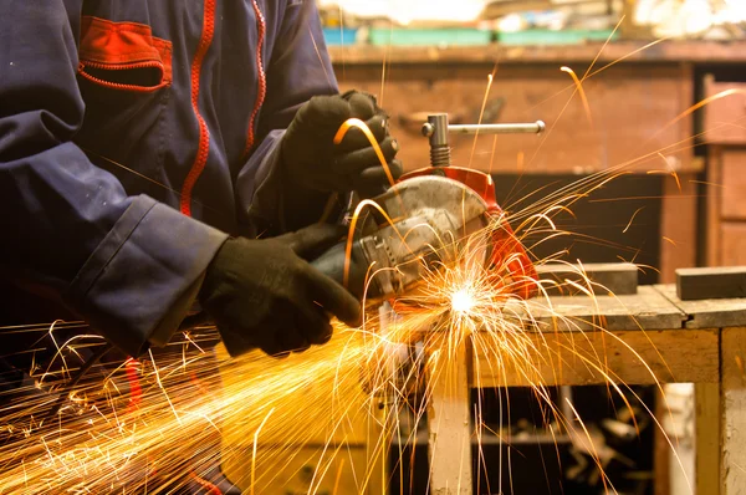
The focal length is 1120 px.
Of the point at (645, 320) and the blue sleeve cuff, the one in front from the camera's view is the blue sleeve cuff.
Between the point at (736, 351) and the black glove at (275, 292), the one that comes first in depth is the black glove at (275, 292).
Ranking the point at (693, 366) and the point at (97, 310) by depth, the farther comes out as the point at (693, 366).
Straight-line distance, the blue sleeve cuff at (143, 272) to the point at (645, 320): 0.67 metres.
A string stretched from the point at (97, 310) to the black glove at (275, 292) would measure 0.20 metres.
The estimated distance from the point at (736, 351) to the point at (693, 366) is 0.06 metres.
